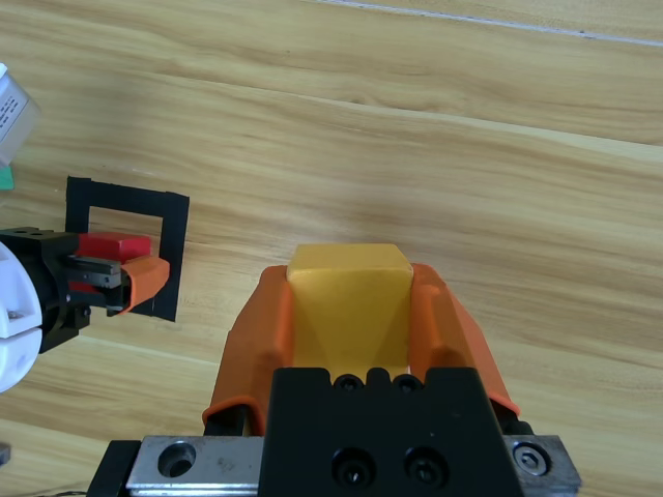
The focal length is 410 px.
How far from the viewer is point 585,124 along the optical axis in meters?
0.28

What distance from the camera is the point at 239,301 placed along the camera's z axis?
32.3 cm

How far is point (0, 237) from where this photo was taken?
21.6 centimetres

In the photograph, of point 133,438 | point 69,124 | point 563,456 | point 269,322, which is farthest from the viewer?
point 133,438

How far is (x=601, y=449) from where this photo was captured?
31.3 cm

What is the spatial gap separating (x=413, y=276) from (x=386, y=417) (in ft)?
0.21

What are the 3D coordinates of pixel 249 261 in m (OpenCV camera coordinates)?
(-0.064, 0.003, 0.318)

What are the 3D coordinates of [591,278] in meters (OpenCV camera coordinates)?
(0.191, 0.015, 0.296)

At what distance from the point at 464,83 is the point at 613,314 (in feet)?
0.66

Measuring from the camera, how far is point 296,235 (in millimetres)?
312

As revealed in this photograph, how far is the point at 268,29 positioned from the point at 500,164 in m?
0.19

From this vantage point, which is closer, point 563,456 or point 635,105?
point 563,456

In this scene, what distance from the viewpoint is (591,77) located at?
277 millimetres

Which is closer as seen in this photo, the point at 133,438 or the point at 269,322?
the point at 269,322

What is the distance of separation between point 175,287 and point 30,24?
0.23 metres

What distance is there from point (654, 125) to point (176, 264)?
363 millimetres

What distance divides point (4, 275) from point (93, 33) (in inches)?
8.65

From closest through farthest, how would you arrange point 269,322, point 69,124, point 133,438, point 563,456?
point 563,456 → point 269,322 → point 69,124 → point 133,438

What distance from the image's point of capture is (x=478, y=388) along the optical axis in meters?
0.08

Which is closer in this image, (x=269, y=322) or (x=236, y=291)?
(x=269, y=322)

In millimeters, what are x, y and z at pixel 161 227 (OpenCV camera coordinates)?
(-135, -24, 321)

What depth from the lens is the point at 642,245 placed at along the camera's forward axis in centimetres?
29.0

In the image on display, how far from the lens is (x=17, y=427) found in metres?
0.36
